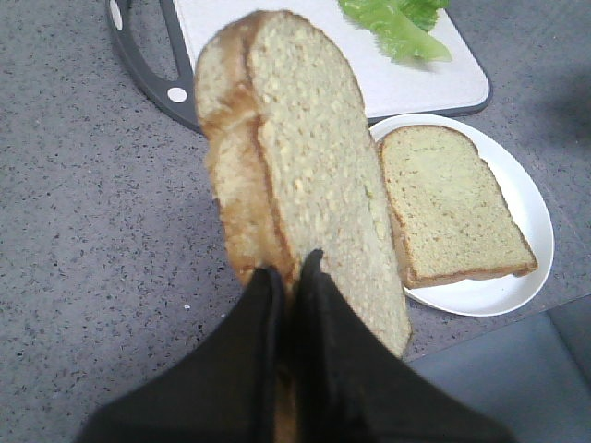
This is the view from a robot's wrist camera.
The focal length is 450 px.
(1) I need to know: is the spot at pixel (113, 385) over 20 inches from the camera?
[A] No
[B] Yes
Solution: A
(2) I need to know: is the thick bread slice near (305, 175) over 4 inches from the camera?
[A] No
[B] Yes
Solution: B
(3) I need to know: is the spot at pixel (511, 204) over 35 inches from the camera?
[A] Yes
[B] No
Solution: B
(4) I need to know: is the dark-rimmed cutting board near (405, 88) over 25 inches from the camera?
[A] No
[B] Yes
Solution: A
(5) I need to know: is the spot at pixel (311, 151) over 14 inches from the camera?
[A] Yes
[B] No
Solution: B
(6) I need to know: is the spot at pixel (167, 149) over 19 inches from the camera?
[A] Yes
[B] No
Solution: B
